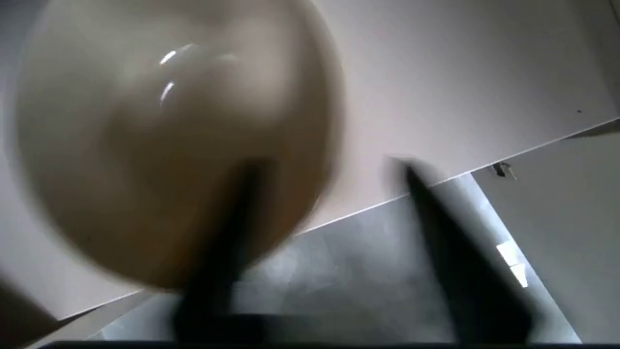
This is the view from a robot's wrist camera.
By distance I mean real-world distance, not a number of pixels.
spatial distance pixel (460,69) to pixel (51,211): 22.3 cm
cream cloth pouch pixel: Can't see any cream cloth pouch
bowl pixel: (174,126)
